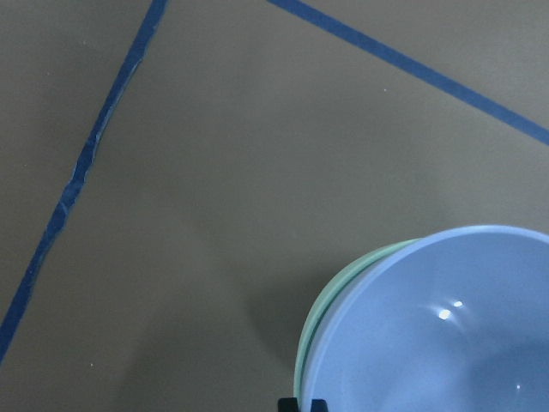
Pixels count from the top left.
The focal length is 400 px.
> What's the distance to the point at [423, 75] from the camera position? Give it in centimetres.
Roughly 26.5 centimetres from the viewpoint.
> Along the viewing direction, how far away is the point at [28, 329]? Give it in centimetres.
That's 24.4 centimetres.
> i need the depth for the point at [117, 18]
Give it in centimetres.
Looks like 24.8 centimetres.
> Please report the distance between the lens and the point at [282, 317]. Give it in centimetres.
25.9 centimetres from the camera.
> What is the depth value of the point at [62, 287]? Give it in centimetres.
Around 24.6 centimetres.
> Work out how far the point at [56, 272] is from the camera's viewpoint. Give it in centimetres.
24.5 centimetres, roughly.
